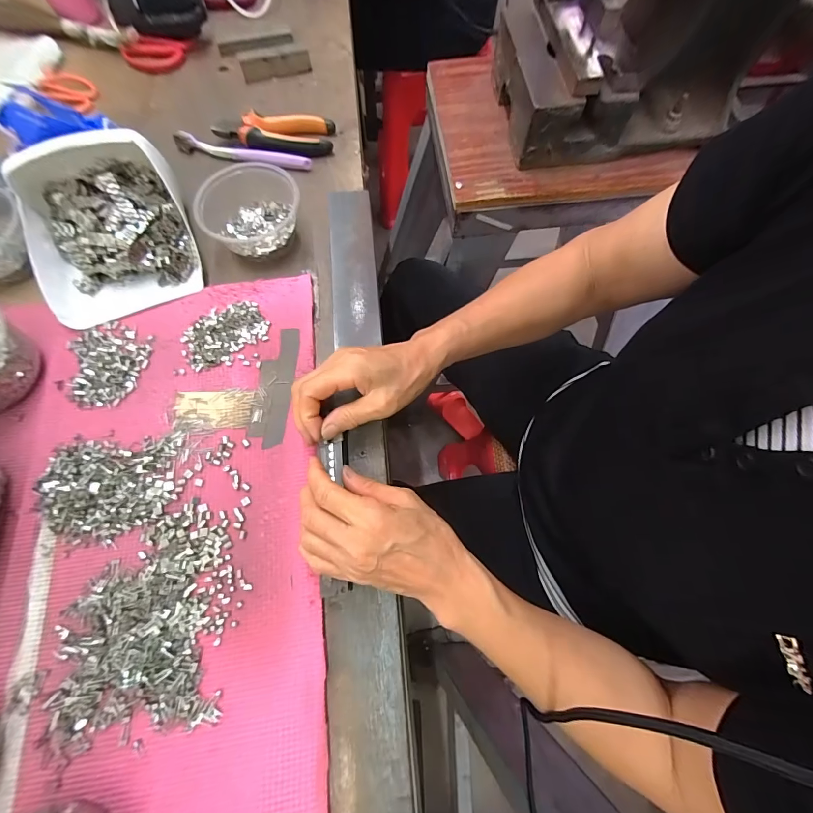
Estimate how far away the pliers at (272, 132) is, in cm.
47.0
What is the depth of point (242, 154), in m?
0.459
